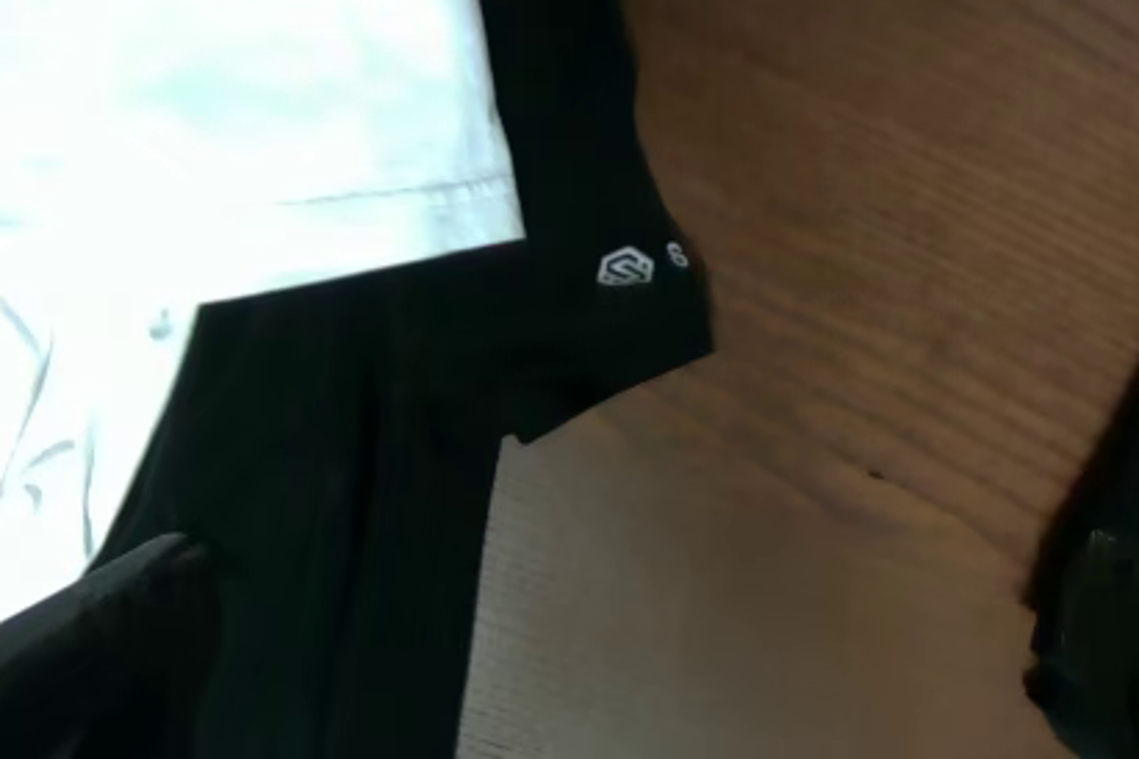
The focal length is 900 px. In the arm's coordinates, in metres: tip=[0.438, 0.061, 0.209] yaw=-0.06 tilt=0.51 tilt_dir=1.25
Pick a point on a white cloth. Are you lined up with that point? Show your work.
White cloth: pixel (126, 112)
Going straight down, the gripper lands at: (559, 392)
Error right in the image ≈ -0.130 m
Error up in the image ≈ 0.084 m
Image right, in the arm's axes = (cos(yaw), sin(yaw)) = (cos(-0.06), sin(-0.06)) = (0.998, -0.060)
Image up, in the arm's axes = (-sin(yaw), cos(yaw)) = (0.060, 0.998)
Move = error right * image right + error up * image up = -0.130 * (0.998, -0.060) + 0.084 * (0.060, 0.998) = (-0.125, 0.092) m
Goal = tip + move = (0.438, 0.061) + (-0.125, 0.092) = (0.313, 0.153) m
Length of the move = sqrt((-0.125)^2 + 0.092^2) = 0.155 m
Lined up (within 0.02 m)? 0.155 >= 0.02, so no
